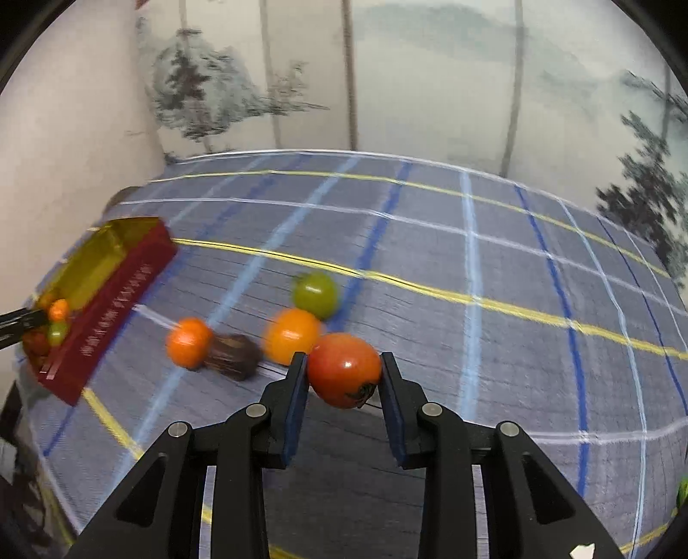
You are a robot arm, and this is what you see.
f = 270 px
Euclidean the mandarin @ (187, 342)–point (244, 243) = 15.2 centimeters
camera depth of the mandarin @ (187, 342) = 15.8 centimeters
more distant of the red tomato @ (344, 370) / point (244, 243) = point (244, 243)
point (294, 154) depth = 50.6 centimeters
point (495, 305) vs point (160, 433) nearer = point (160, 433)
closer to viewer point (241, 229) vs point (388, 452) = point (388, 452)
